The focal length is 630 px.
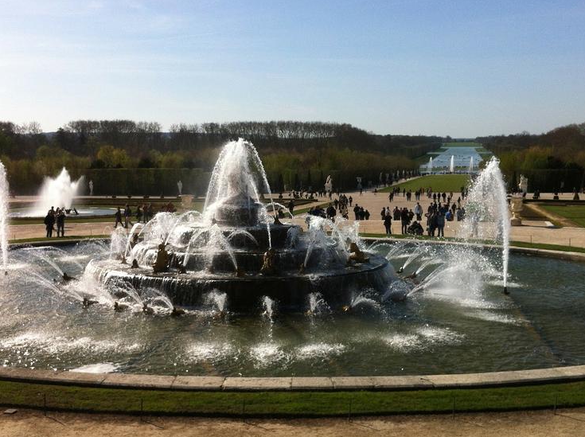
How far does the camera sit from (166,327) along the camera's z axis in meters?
14.5

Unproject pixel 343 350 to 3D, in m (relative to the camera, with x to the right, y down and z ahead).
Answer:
(1.02, 2.65, 12.64)

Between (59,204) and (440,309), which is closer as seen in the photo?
(440,309)

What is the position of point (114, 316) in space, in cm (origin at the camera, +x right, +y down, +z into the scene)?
(-437, 240, 1546)

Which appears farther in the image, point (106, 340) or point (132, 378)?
point (106, 340)

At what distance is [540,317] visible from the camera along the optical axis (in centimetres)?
1541

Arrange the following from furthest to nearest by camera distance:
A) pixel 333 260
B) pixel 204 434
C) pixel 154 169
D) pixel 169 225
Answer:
pixel 154 169 > pixel 169 225 > pixel 333 260 > pixel 204 434

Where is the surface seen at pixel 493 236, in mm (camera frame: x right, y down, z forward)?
(10598, 930, 33384)

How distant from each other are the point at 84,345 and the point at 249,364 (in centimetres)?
371

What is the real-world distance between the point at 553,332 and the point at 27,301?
43.7ft

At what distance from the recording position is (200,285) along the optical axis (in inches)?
644

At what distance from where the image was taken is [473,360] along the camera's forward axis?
11972mm

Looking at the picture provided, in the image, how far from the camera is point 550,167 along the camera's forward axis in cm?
7843

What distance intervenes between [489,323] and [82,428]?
379 inches

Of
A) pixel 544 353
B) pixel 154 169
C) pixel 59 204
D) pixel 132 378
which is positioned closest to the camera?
pixel 132 378

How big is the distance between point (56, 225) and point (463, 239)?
79.0 ft

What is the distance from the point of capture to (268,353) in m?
12.5

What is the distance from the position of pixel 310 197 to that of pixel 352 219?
692 inches

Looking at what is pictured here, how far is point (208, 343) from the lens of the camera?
520 inches

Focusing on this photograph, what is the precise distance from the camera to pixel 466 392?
991 cm

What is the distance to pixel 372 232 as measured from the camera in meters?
34.4

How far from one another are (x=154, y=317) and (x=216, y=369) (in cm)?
438

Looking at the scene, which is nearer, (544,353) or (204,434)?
(204,434)
